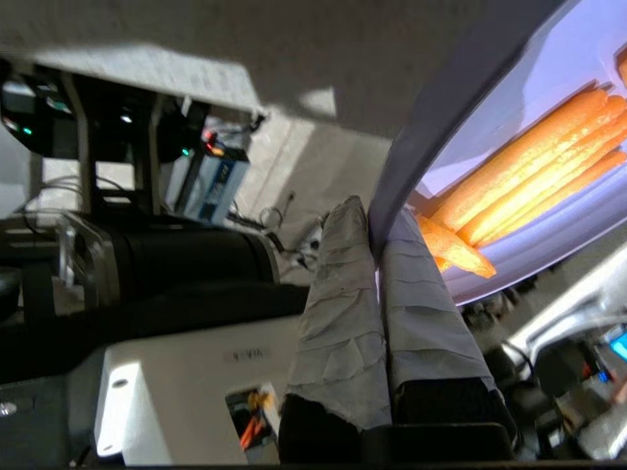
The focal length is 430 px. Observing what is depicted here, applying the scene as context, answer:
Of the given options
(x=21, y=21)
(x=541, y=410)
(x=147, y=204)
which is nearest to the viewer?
(x=21, y=21)

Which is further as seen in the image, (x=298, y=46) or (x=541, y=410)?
(x=541, y=410)

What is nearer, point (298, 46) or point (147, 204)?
point (298, 46)

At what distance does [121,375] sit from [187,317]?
63 mm

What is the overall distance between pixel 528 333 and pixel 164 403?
0.504m

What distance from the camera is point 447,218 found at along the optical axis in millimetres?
169

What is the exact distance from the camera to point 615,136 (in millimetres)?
164

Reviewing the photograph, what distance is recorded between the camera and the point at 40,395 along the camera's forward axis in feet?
0.926

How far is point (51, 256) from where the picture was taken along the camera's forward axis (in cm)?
110.6

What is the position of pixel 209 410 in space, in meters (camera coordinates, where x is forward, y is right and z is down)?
(0.301, -0.073, 0.124)

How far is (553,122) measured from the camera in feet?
0.509

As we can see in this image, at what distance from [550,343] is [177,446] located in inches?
25.43

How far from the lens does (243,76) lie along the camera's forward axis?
0.153m

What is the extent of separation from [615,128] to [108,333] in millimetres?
328

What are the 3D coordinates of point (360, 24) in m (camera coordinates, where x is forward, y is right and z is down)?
(0.157, 0.017, -0.078)

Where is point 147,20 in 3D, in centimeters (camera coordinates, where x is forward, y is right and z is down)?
(12.7, -4.9, -6.3)

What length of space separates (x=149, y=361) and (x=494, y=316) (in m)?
0.469

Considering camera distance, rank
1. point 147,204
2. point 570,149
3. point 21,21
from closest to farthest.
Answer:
point 21,21 → point 570,149 → point 147,204

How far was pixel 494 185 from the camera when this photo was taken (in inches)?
6.45

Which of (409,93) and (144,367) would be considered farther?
(144,367)

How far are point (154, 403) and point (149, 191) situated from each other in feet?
1.831

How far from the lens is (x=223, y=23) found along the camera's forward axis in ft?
0.450

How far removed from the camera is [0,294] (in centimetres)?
99.4
